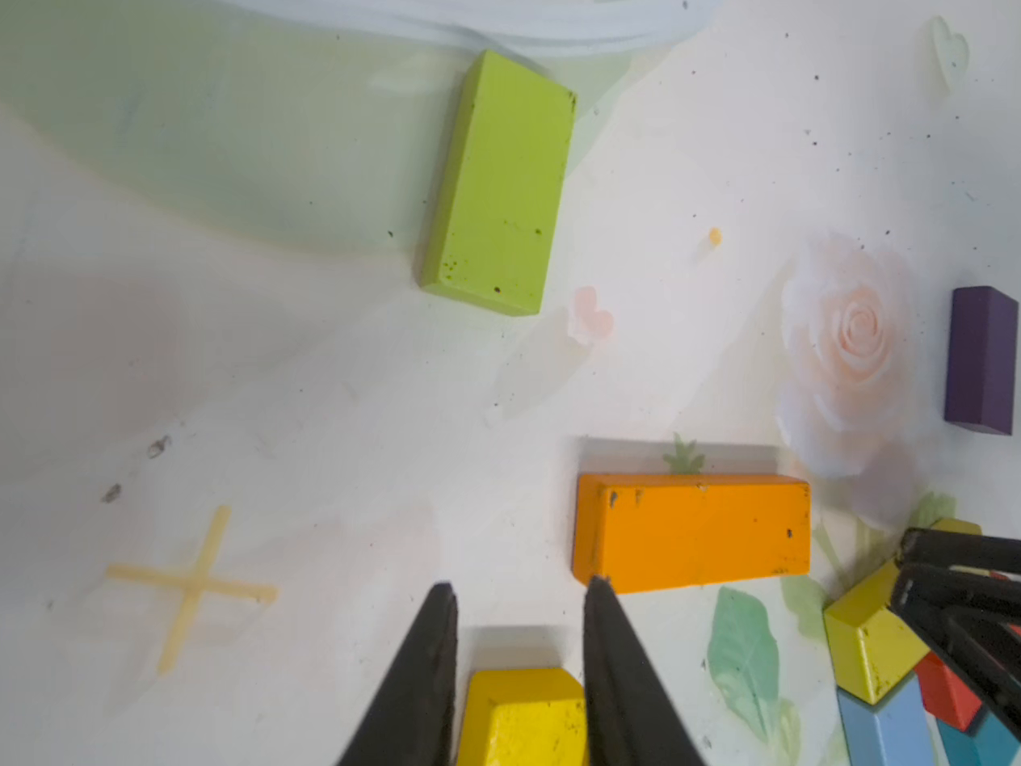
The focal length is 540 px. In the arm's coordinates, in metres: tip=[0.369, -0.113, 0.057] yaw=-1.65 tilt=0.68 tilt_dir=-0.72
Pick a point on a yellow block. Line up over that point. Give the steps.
Yellow block: at (523, 730)
Where the gripper would land: (438, 525)
Gap right in the picture: about 0.019 m
Gap up in the picture: about -0.046 m
Picture right, in the arm's axes = (cos(yaw), sin(yaw)) = (cos(-1.65), sin(-1.65)) = (-0.079, -0.997)
Picture up, in the arm's axes = (-sin(yaw), cos(yaw)) = (0.997, -0.079)
Move = gap right * picture right + gap up * picture up = 0.019 * (-0.079, -0.997) + (-0.046) * (0.997, -0.079) = (-0.047, -0.015) m
Goal = tip + move = (0.369, -0.113) + (-0.047, -0.015) = (0.322, -0.128) m
Length of the move = sqrt((-0.047)^2 + (-0.015)^2) = 0.049 m
Lined up already (within 0.02 m)? 0.049 >= 0.02, so no
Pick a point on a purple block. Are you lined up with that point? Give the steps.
Purple block: at (981, 357)
Where the gripper would land: (438, 525)
Gap right in the picture: about 0.250 m
Gap up in the picture: about 0.038 m
Picture right, in the arm's axes = (cos(yaw), sin(yaw)) = (cos(-1.65), sin(-1.65)) = (-0.079, -0.997)
Picture up, in the arm's axes = (-sin(yaw), cos(yaw)) = (0.997, -0.079)
Move = gap right * picture right + gap up * picture up = 0.250 * (-0.079, -0.997) + 0.038 * (0.997, -0.079) = (0.018, -0.252) m
Goal = tip + move = (0.369, -0.113) + (0.018, -0.252) = (0.387, -0.365) m
Length of the move = sqrt(0.018^2 + (-0.252)^2) = 0.253 m
Lined up (within 0.02 m)? 0.253 >= 0.02, so no
